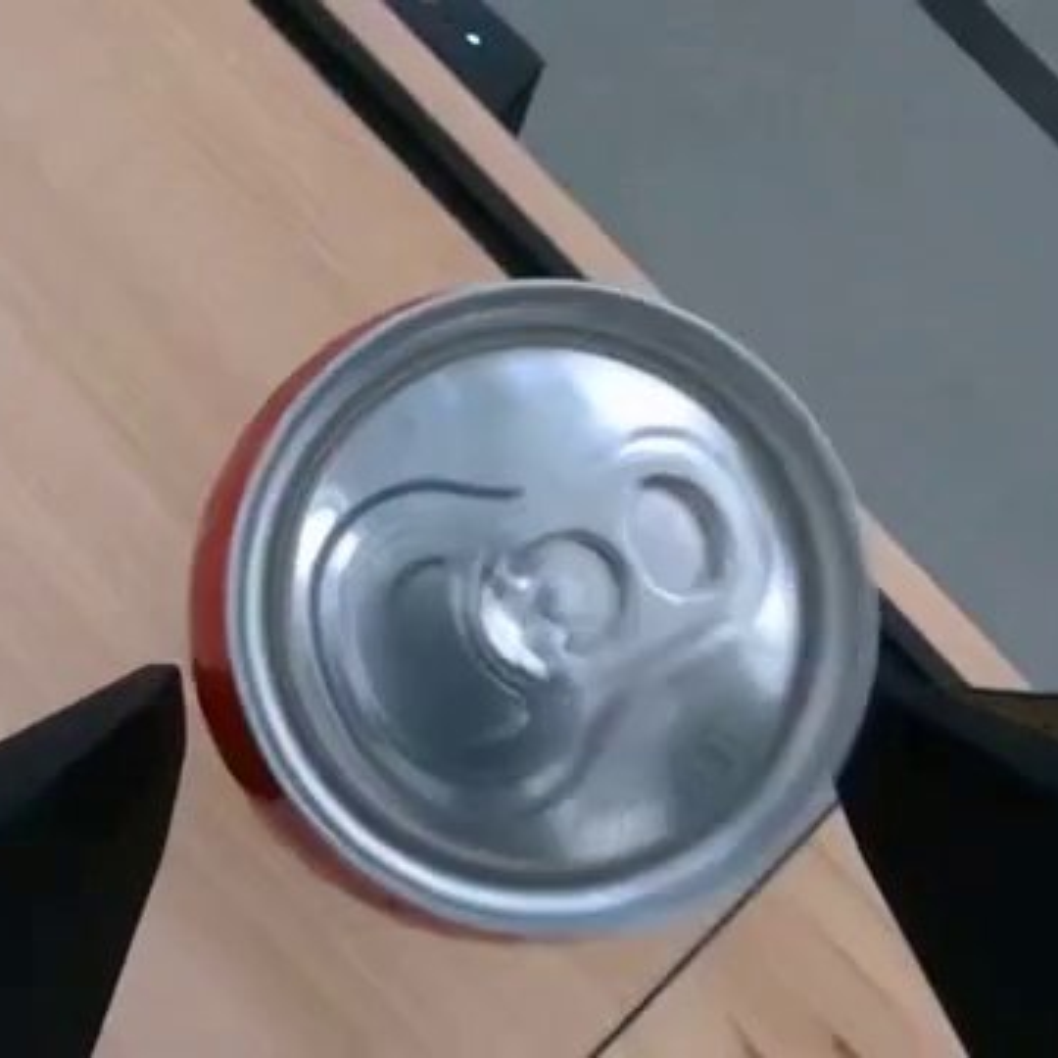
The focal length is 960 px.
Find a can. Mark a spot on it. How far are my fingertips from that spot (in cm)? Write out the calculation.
Where the fingertips would meet: pixel (518, 698), depth ≈ 10.9 cm
Can: pixel (533, 592), depth ≈ 8.3 cm
Ahead = object depth − fingertip depth = 8.3 − 10.9 = -2.6 cm
Right of the fingertips ≈ -0.1 cm
Down from the fingertips ≈ -1.4 cm
Straight-line distance = √(ahead² + right² + down²) = √((-2.6)² + (-0.1)² + (-1.4)²) = 3.0 cm
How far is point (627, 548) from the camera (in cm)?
8.4
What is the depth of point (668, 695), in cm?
8.2
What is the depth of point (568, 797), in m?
0.081
